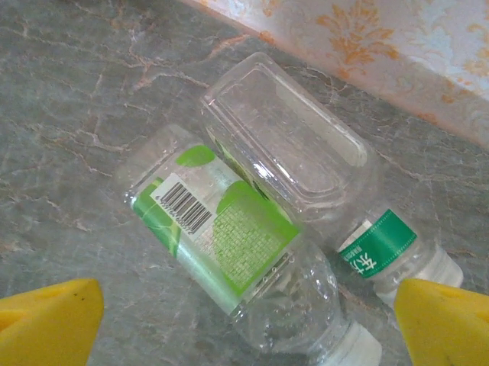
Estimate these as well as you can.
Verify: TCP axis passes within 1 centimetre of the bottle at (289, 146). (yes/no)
no
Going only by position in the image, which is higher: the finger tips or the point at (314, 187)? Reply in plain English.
The point at (314, 187) is higher in the image.
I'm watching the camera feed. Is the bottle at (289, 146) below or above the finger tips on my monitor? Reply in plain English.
In the shot, the bottle at (289, 146) is above the finger tips.
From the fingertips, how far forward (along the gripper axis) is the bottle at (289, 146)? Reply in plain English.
The remaining forward travel before the fingers are even with the bottle at (289, 146) is 8.3 centimetres.
